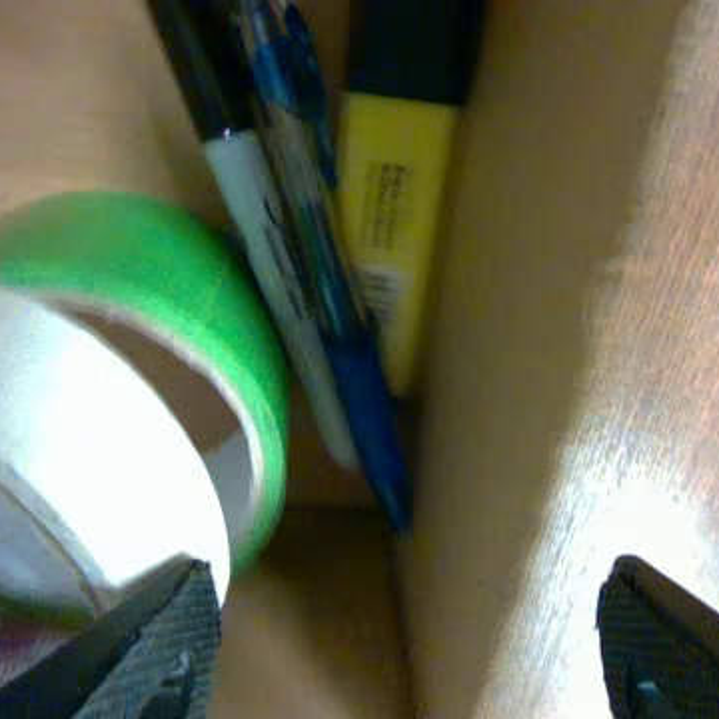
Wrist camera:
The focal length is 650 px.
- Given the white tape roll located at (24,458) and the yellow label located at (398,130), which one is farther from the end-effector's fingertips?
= yellow label
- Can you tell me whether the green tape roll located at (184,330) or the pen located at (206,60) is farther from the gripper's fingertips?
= pen
